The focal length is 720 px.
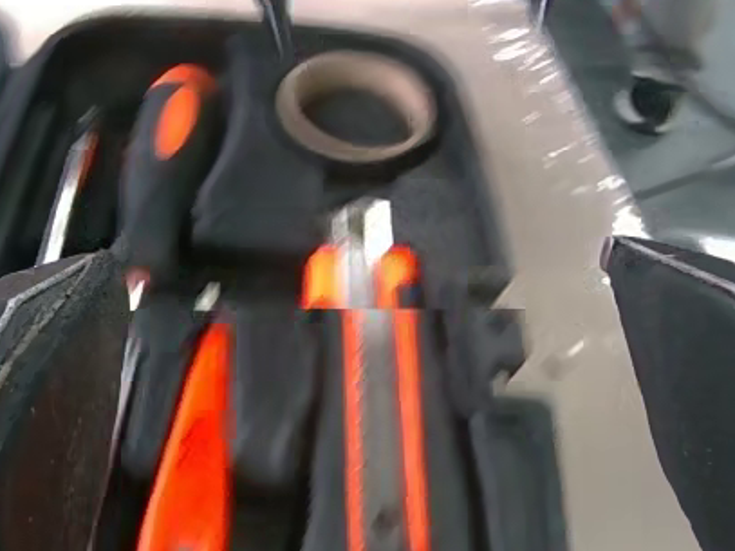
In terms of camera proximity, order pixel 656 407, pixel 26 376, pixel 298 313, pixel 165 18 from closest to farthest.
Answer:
pixel 26 376 < pixel 656 407 < pixel 298 313 < pixel 165 18

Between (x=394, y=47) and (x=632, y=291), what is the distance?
15.7 cm

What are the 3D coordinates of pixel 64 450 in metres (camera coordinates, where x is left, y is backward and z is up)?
(0.030, -0.069, -0.017)

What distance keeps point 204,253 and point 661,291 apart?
128mm

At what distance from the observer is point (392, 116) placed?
0.229 meters

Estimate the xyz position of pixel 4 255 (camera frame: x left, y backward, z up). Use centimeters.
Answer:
(9.3, -17.5, 0.5)

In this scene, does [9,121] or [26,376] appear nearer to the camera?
[26,376]

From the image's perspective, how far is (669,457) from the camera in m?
0.092

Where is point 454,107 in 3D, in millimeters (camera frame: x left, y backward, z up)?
(-26, -222, 52)

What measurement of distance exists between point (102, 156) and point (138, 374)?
0.247 feet

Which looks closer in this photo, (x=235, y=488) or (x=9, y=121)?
(x=235, y=488)

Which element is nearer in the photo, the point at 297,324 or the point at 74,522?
the point at 74,522

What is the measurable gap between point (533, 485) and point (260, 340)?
69 millimetres

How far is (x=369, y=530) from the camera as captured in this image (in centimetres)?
15.1

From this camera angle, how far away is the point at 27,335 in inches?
2.61

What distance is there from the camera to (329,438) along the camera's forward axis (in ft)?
0.524

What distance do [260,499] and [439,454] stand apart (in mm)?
40

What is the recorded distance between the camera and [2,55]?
21.2 cm

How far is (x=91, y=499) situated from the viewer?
0.258 ft

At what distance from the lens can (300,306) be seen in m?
0.182

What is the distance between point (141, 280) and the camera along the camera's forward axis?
17.7 centimetres

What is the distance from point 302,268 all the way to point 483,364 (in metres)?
0.055

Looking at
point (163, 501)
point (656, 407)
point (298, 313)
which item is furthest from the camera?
point (298, 313)
